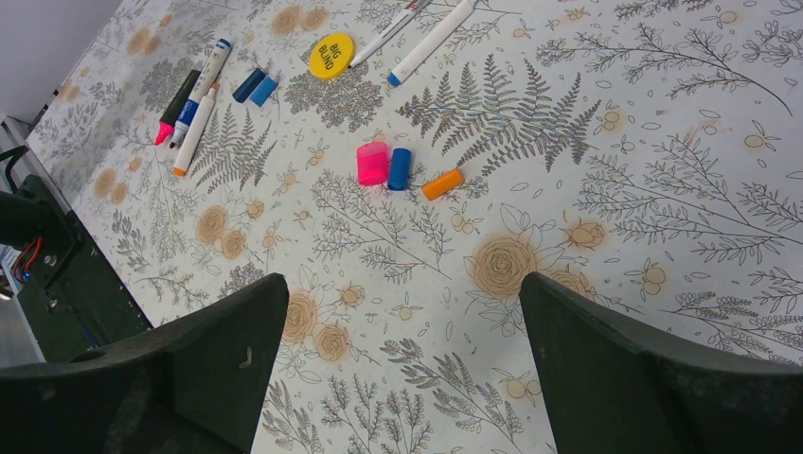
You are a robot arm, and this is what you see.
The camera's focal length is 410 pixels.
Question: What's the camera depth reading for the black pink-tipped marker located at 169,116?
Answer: 460 mm

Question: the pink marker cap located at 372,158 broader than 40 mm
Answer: no

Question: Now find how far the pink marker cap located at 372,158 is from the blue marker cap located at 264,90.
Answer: 173 mm

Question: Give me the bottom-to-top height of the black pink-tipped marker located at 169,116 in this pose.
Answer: 17 mm

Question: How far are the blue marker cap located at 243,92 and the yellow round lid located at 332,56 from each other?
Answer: 109 mm

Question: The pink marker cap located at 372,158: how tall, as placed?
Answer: 15 mm

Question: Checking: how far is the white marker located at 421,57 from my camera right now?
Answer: 349 mm

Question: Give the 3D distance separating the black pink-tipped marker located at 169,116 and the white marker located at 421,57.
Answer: 302 mm

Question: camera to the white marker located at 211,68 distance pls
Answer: 461 mm

